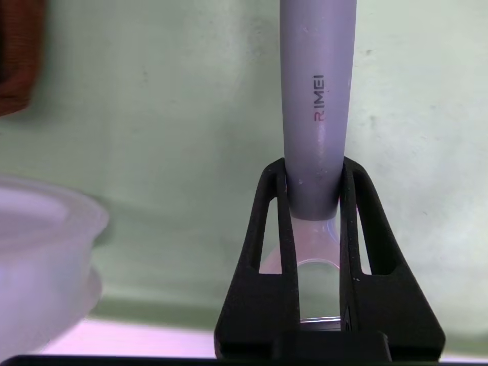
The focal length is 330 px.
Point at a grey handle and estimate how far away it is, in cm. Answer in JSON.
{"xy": [317, 21], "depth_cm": 10.2}
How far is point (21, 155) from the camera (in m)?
0.17
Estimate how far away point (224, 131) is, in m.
0.17
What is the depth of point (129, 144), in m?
0.17
